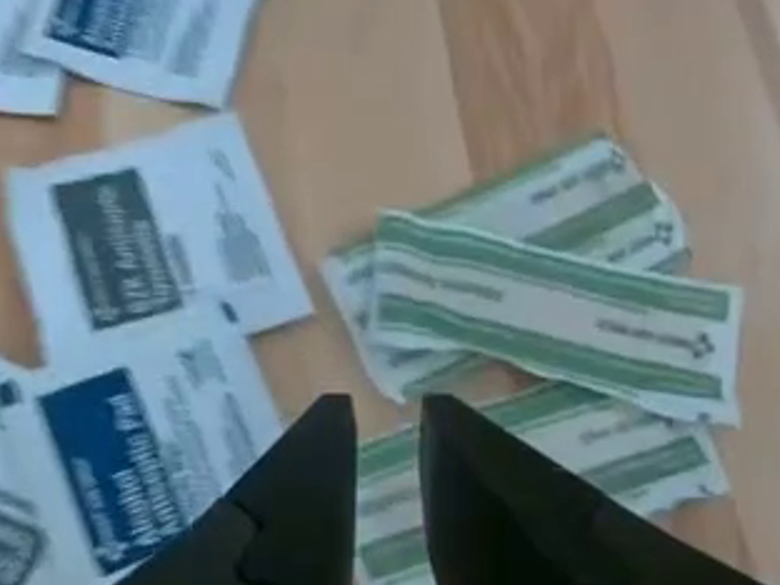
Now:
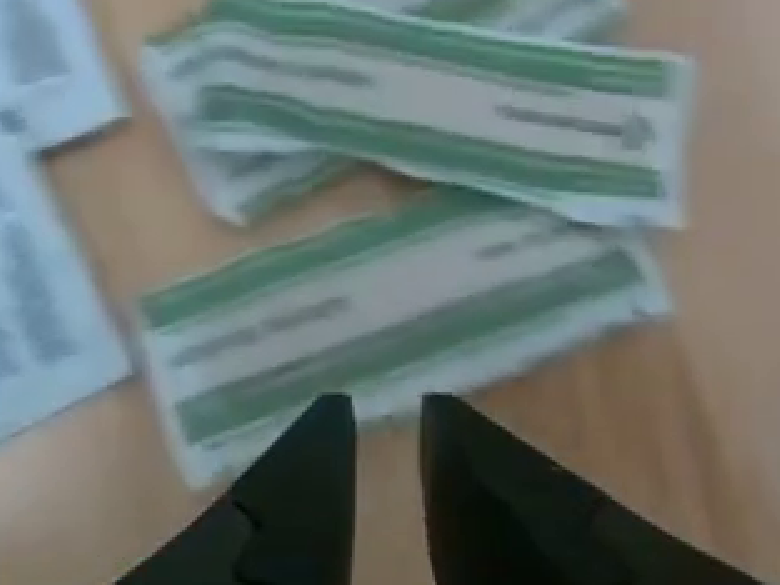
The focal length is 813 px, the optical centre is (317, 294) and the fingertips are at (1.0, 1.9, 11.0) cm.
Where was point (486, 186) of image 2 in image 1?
[587, 383]
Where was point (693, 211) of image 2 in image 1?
[745, 411]
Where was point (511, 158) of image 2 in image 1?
[607, 362]
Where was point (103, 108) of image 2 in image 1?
[297, 305]
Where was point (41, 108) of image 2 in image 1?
[248, 302]
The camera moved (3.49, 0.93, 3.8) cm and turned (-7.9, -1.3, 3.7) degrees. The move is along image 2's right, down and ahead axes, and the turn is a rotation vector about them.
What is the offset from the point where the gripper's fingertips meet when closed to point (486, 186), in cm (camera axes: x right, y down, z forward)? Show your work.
Same point in image 1: (587, 383)
Lens distortion: small
With the camera's turn undone = (587, 383) rotated by (7.9, 1.3, -3.7) degrees = (608, 253)
Disparity in x = 608 - 486 = 122 px
Pixels from centre = 608 - 317 = 291 px
Depth = (focal length * move right - pixels from centre * move ahead) / disparity = (813 * 3.49 - 291 * 3.8) / 122 = (2837.37 - 1105.8) / 122 = 1731.57 / 122 = 14.2 cm
Right of the camera = (x - centre x) * depth / focal length = (486 - 317) * 14.2 / 813 = 3.0 cm
Down from the camera = (y - centre y) * depth / focal length = (186 - 294) * 14.2 / 813 = -1.9 cm
Offset = (right, down, depth) - fingertips = (3.0, -1.9, 14.2) - (1.0, 1.9, 11.0) = (2.0, -3.8, 3.2) cm
Would the fingertips close on that exact spot? no
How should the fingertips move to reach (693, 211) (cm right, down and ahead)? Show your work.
Same point in image 1: (745, 411)
Lens distortion: small
With the camera's turn undone = (745, 411) rotated by (7.9, 1.3, -3.7) degrees = (768, 270)
Disparity in x = 768 - 693 = 75 px
Pixels from centre = 768 - 317 = 451 px
Depth = (focal length * move right - pixels from centre * move ahead) / disparity = (813 * 3.49 - 451 * 3.8) / 75 = (2837.37 - 1713.8) / 75 = 1123.57 / 75 = 15.0 cm
Right of the camera = (x - centre x) * depth / focal length = (693 - 317) * 15.0 / 813 = 6.9 cm
Down from the camera = (y - centre y) * depth / focal length = (211 - 294) * 15.0 / 813 = -1.5 cm
Offset = (right, down, depth) - fingertips = (6.9, -1.5, 15.0) - (1.0, 1.9, 11.0) = (5.9, -3.4, 4.0) cm
Would the fingertips close on that exact spot? no
